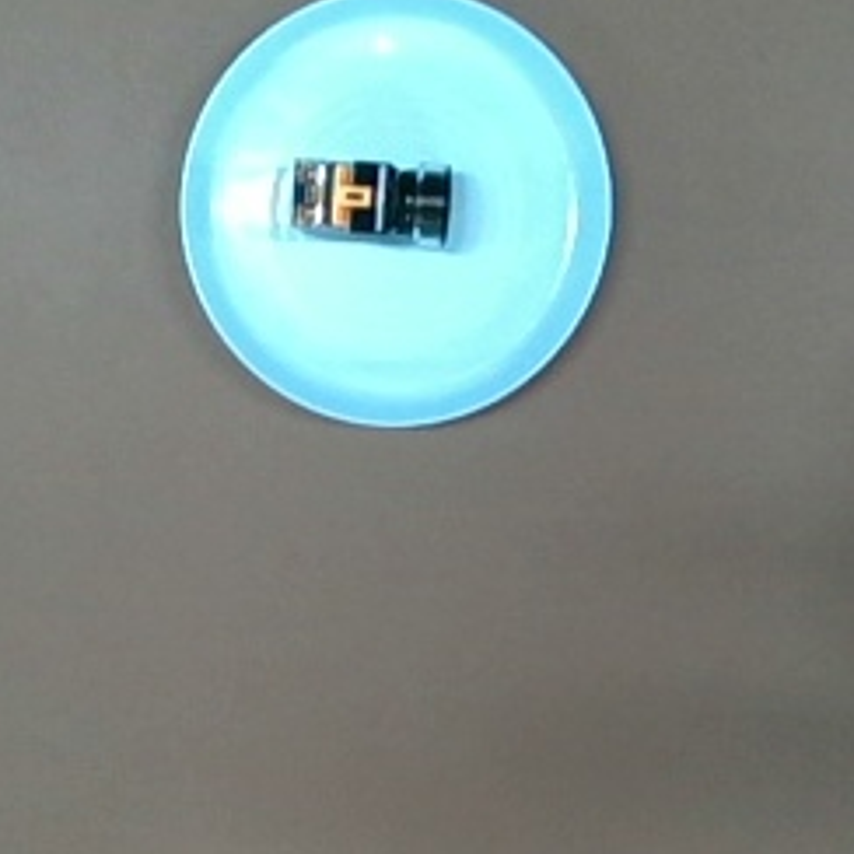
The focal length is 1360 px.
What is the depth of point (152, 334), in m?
0.611
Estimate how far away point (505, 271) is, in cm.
59.7
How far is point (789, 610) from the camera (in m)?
0.623
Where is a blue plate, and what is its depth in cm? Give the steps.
Pixel: (414, 75)
Opposite edges: (183, 206), (610, 206)
Size in pixels = 610 - 183 = 427 px
True size ≈ 18.5 cm
Distance = focal length · true size / size in pixels = 1360 · 18.5 / 427 = 58.9 cm
